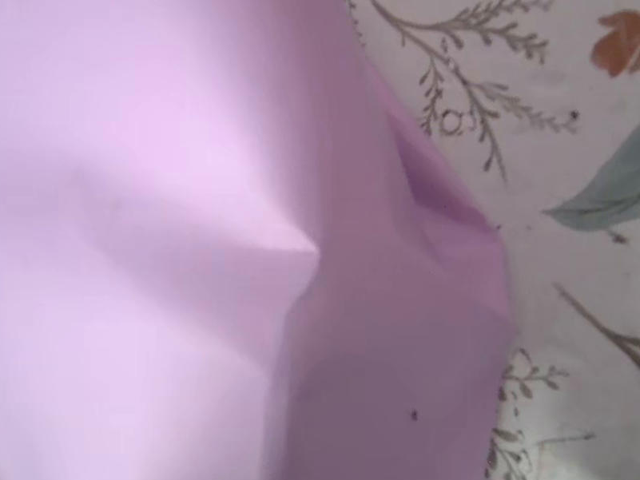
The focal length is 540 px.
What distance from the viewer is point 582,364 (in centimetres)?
11.3

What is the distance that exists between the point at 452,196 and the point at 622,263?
0.128 feet

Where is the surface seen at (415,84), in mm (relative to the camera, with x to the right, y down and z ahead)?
(24, -36, 140)

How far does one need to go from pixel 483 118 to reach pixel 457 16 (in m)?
0.025

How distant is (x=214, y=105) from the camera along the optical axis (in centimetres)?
6.3

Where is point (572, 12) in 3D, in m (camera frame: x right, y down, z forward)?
(0.053, -0.044, 0.116)

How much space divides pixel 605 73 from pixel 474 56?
29mm

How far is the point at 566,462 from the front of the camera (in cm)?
11.5

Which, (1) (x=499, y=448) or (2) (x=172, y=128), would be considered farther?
(1) (x=499, y=448)

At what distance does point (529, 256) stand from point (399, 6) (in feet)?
0.226

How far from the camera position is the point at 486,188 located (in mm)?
127

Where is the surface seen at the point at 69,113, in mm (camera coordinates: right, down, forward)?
(-34, -16, 73)

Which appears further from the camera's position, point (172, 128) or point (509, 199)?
point (509, 199)

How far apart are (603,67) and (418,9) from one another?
4.8 centimetres

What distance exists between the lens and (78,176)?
75 mm

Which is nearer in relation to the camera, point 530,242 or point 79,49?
point 79,49

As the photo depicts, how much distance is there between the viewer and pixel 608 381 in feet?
0.361

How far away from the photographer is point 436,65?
136 mm

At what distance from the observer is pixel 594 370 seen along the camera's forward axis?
0.112 m

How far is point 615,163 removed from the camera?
0.110 m

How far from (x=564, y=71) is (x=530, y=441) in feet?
0.250
